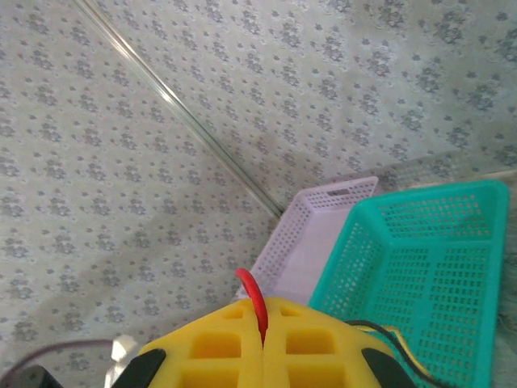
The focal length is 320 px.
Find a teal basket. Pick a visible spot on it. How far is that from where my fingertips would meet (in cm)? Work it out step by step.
Where the fingertips would meet: at (263, 313), depth ≈ 9.3 cm
Teal basket: at (415, 262), depth ≈ 56.5 cm
Ahead = object depth − fingertip depth = 56.5 − 9.3 = 47.2 cm
Right of the fingertips ≈ 28.0 cm
Down from the fingertips ≈ 8.7 cm
Total distance = √(ahead² + right² + down²) = √(47.2² + 28.0² + 8.7²) = 55.6 cm
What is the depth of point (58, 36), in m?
0.757
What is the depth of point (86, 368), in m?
0.702
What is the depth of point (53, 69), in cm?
74.2
